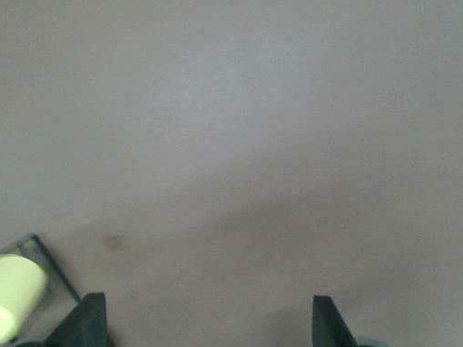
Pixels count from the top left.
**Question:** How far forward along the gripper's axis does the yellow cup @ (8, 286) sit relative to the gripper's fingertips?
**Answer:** 25 cm.

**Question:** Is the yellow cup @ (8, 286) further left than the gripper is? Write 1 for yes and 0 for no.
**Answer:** 1

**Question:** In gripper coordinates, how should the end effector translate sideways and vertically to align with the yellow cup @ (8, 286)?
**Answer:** Left: 27 cm; down: 11 cm.

